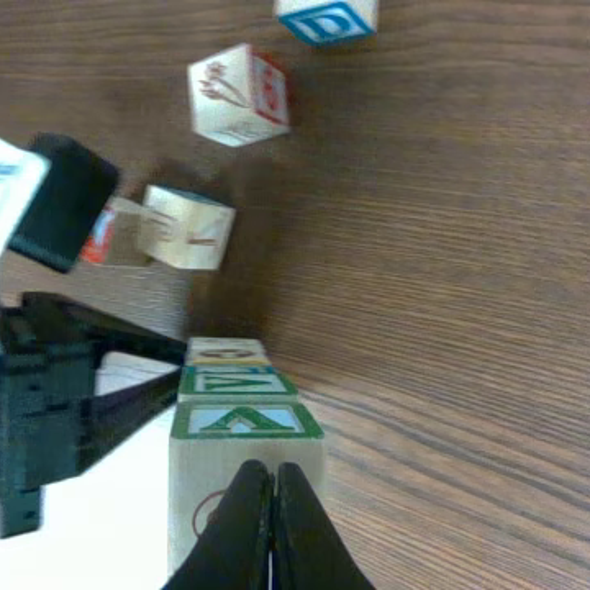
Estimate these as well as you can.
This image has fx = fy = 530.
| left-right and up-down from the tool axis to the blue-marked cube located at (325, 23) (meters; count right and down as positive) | [+0.022, -0.081] |
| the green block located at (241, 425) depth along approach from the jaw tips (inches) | 0.6 |
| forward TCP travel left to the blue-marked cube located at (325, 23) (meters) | 0.162 |
